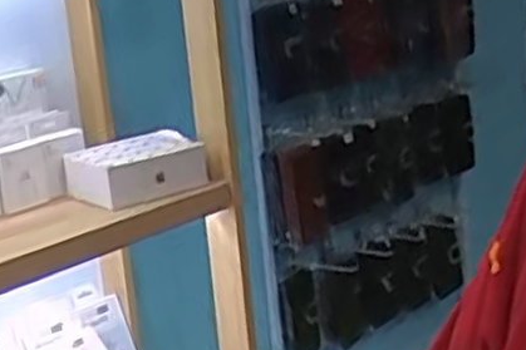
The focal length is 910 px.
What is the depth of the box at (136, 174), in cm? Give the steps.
Opposite edges: (67, 188), (206, 153)
Actual size ~ 18.2 cm
Apparent size = sqrt((206 - 67)**2 + (188 - 153)**2) = 143 px
Depth = focal length * actual size / apparent size = 910 * 18.2 / 143 = 115.8 cm
